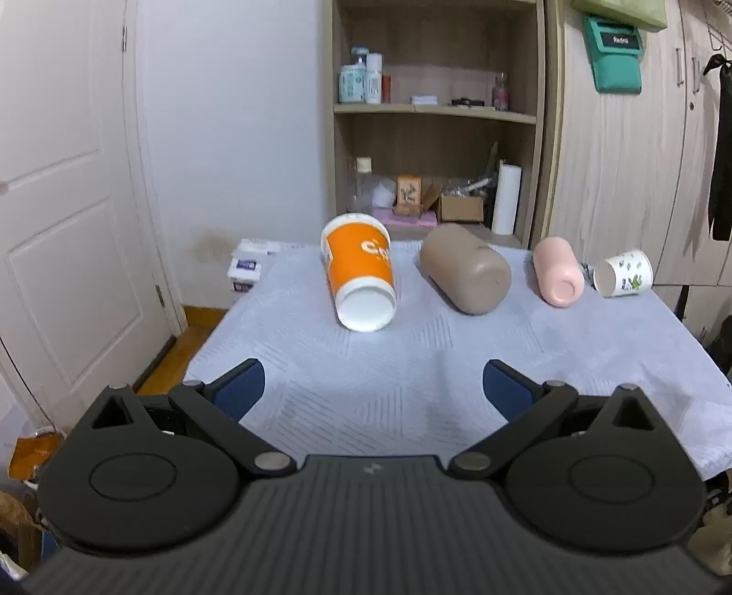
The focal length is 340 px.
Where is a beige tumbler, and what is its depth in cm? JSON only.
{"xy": [474, 275], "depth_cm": 33.8}
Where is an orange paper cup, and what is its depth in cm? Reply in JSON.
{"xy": [354, 242], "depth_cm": 37.2}
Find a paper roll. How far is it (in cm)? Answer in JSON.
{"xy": [509, 174], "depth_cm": 76.3}
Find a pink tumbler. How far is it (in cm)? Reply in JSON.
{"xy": [560, 278], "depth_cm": 36.2}
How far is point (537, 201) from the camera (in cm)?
72.2
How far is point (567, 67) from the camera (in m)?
0.514
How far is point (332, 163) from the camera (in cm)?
74.8
